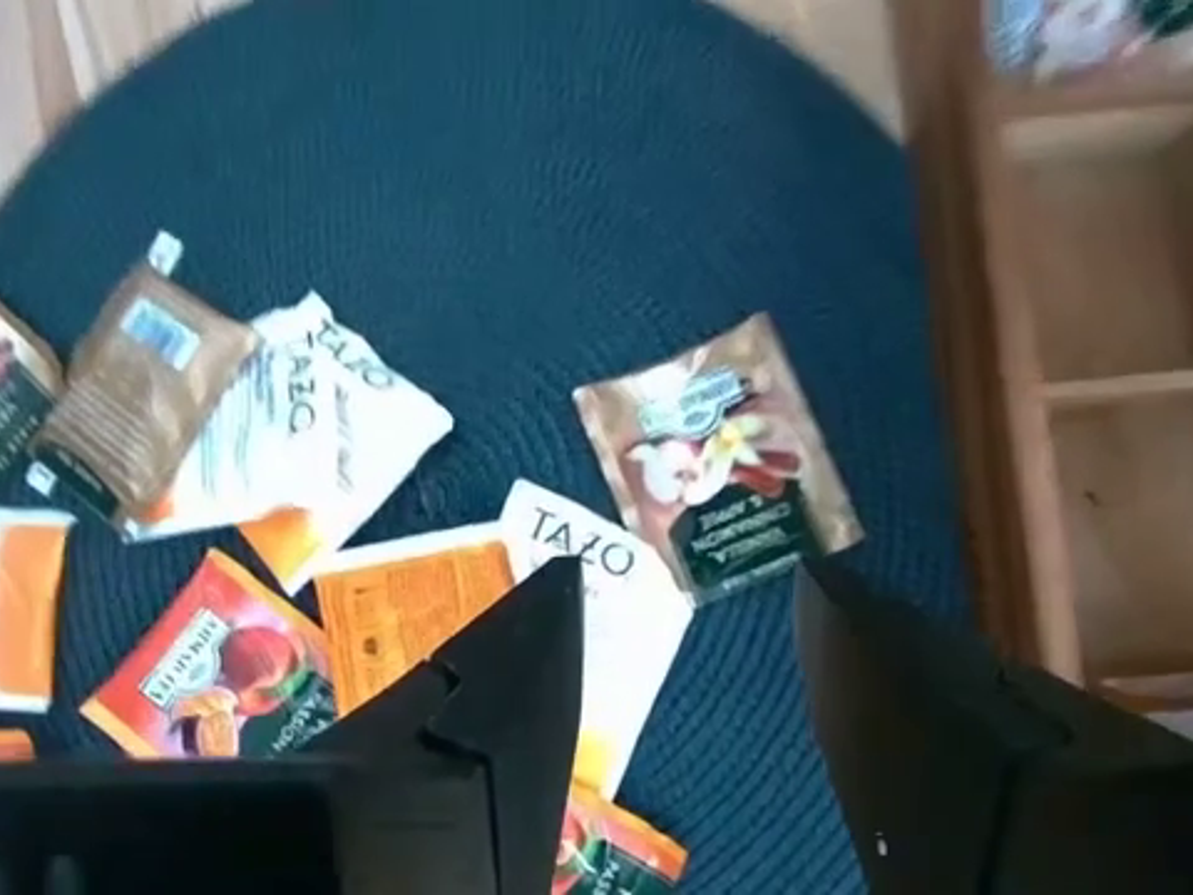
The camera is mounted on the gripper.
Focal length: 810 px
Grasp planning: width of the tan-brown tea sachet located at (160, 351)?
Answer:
3.0 inches
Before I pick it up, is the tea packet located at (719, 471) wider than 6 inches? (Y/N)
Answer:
N
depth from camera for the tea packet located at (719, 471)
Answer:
10.0 inches
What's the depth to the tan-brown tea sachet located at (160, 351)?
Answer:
10.5 inches
